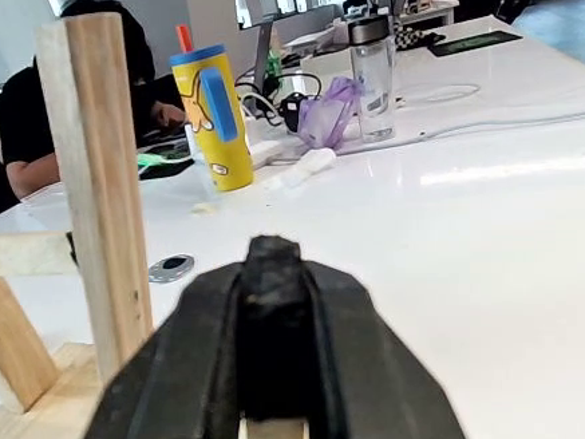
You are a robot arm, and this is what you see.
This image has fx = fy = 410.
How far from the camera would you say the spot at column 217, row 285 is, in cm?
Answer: about 8.1 cm
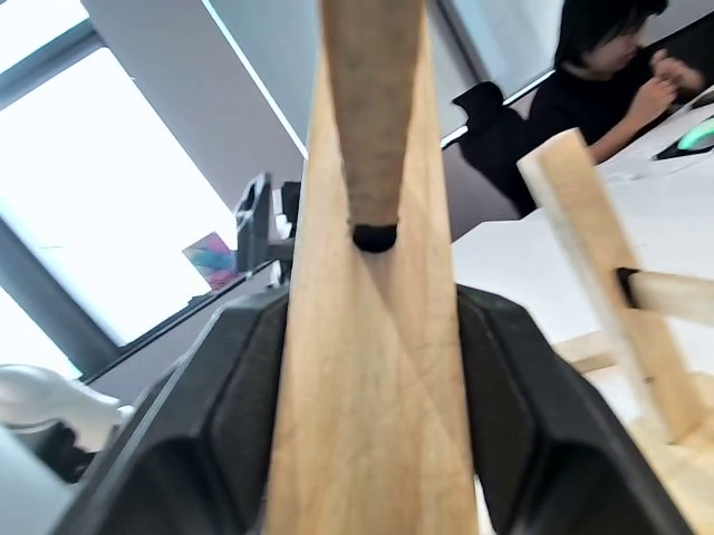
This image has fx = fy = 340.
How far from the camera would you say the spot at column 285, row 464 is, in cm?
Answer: about 6.6 cm
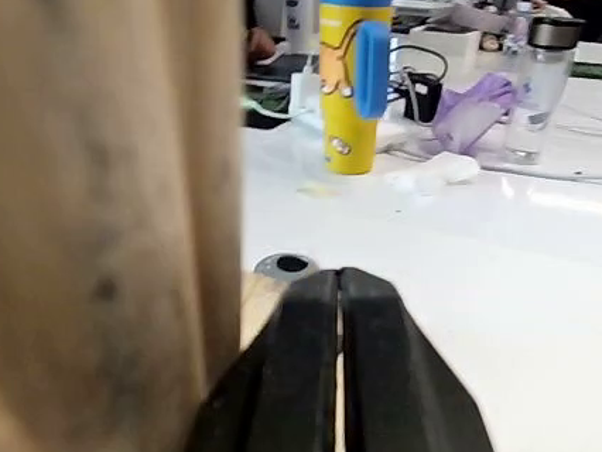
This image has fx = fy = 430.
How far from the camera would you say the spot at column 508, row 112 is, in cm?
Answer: about 59.3 cm
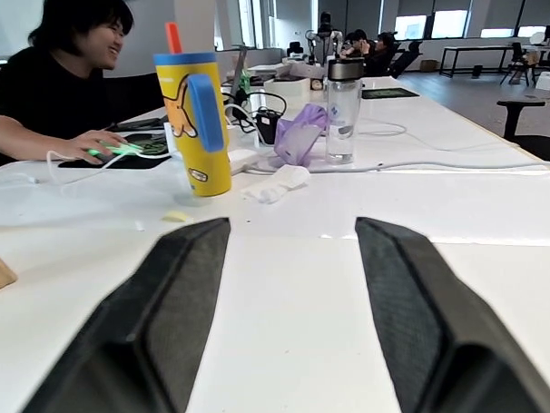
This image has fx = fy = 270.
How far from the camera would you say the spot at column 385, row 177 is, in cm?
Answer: about 47.7 cm
